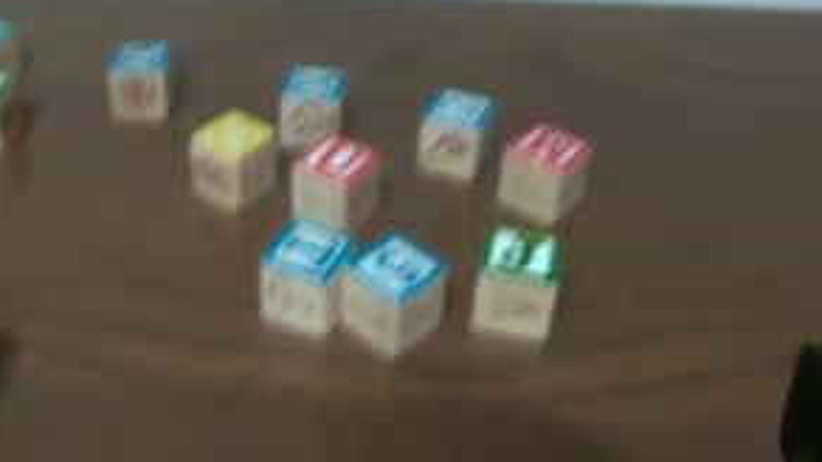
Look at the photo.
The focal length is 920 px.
Q1. Suppose the yellow-topped cube located at (232, 145) is pushed on its left side, camera view. Does it slide toward the green block located at (519, 249)?
A1. yes

Q2. If every pixel's x is replaced by image width minus x, does the green block located at (519, 249) then sit to the left or right of the yellow-topped cube located at (232, 145)?
A2. left

